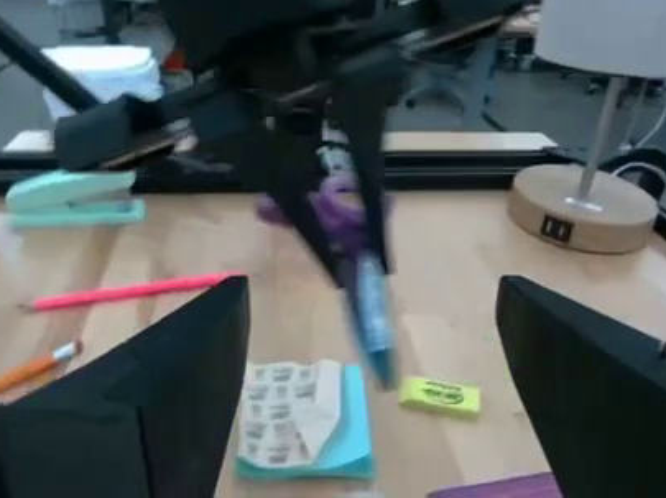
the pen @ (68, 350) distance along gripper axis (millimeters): 198
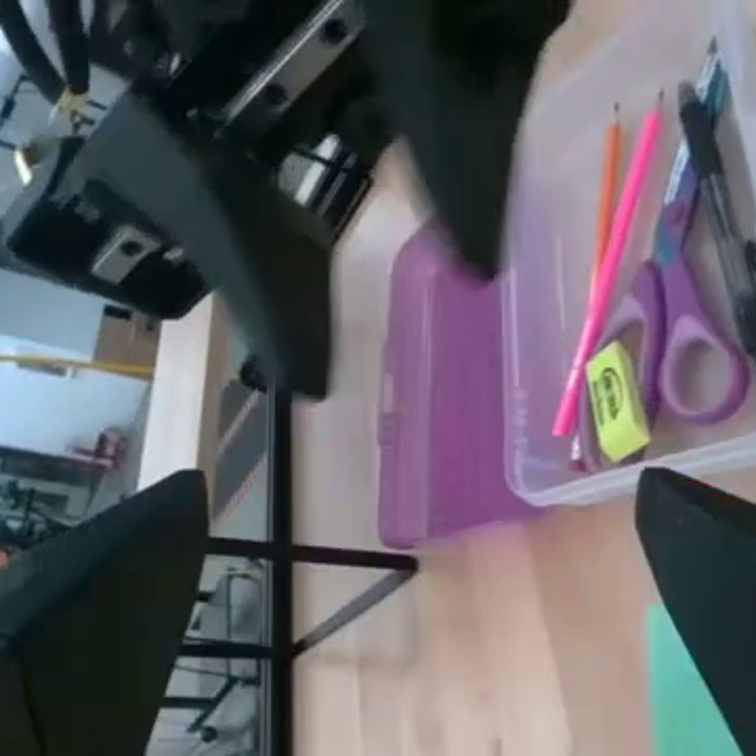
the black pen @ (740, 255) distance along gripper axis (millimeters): 164
